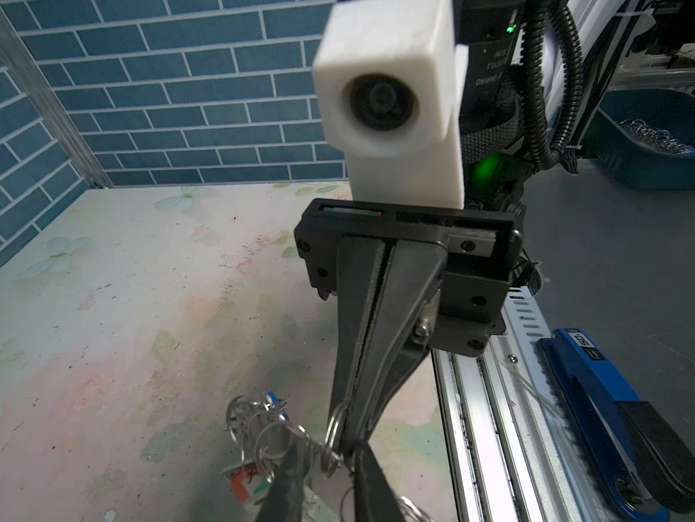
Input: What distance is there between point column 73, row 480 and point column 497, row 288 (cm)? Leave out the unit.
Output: 39.9
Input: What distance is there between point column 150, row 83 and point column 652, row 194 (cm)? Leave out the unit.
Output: 91.7
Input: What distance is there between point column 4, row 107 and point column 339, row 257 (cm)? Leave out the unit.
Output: 77.9
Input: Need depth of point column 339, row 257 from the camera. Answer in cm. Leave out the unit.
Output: 13.0
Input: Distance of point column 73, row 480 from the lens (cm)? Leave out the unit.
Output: 24.8
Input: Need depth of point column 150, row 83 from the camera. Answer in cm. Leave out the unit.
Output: 56.2
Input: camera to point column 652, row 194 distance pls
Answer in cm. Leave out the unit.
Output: 54.6
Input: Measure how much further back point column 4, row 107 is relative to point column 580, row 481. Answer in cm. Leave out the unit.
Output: 25.7
